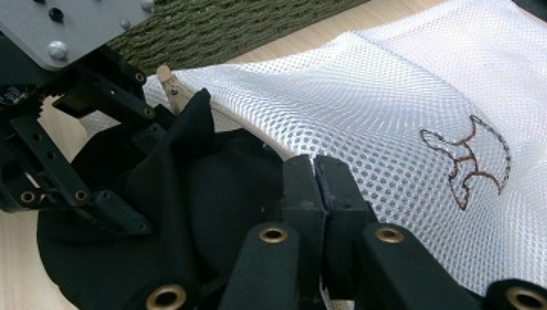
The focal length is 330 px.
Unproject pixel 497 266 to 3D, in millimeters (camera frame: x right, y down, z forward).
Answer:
(141, 70, 202)

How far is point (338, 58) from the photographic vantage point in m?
0.290

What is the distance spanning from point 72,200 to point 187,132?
0.071 m

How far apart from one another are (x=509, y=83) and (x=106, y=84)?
32.4cm

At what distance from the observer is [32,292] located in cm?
22.3

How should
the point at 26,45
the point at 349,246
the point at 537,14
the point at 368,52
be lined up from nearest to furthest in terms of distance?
1. the point at 349,246
2. the point at 26,45
3. the point at 368,52
4. the point at 537,14

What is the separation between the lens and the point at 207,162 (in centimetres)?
21.7

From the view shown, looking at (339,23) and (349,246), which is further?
(339,23)

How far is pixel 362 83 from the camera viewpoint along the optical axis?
0.268 meters

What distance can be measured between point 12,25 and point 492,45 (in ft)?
1.212

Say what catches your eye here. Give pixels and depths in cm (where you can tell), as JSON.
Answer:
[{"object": "mesh bag", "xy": [419, 93]}, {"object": "garment", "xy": [190, 191], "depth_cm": 20.8}, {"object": "small dark emblem", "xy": [468, 162]}]

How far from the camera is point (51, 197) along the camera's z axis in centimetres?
16.4

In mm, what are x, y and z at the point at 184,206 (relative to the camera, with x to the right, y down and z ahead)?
(-53, 31, 200)

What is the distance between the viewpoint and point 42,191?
6.31 inches

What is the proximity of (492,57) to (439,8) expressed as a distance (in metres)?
0.081

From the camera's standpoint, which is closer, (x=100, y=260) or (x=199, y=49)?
(x=100, y=260)

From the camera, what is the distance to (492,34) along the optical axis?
32.4 cm

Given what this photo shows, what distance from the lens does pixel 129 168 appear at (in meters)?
0.232
